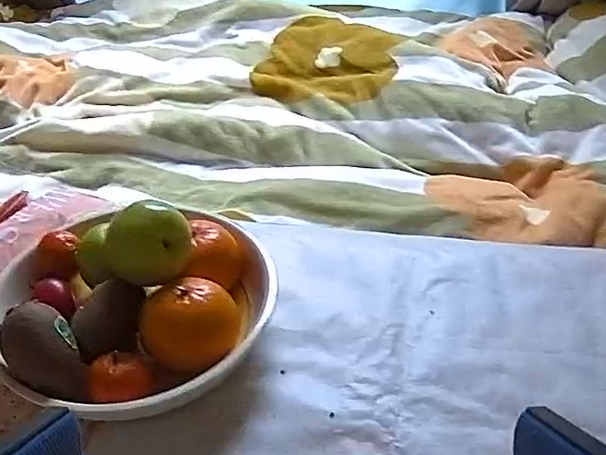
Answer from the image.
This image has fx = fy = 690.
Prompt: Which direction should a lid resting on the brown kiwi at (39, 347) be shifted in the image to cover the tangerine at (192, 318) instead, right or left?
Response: Right

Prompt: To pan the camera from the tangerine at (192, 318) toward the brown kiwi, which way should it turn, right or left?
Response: Left

